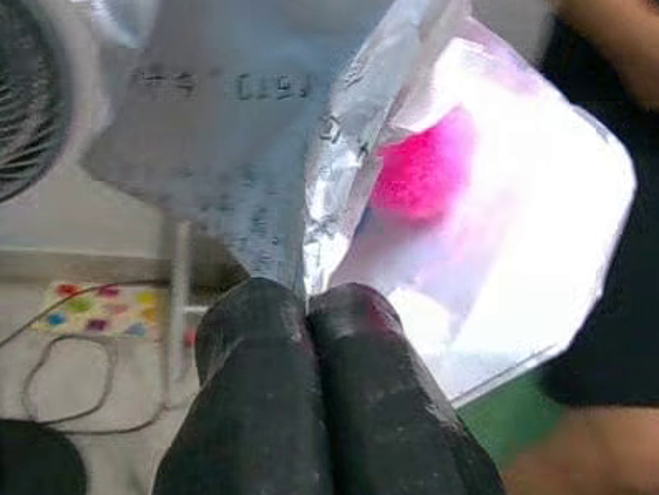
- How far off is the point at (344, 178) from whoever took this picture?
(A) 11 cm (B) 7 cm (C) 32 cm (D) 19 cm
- (A) 11 cm
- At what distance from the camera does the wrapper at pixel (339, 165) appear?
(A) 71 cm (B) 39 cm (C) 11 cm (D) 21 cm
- (C) 11 cm
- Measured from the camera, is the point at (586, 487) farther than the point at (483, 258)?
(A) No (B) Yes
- (B) Yes
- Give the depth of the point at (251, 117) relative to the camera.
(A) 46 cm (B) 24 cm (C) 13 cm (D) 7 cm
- (C) 13 cm
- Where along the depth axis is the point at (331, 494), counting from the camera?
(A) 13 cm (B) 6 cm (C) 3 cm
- (B) 6 cm
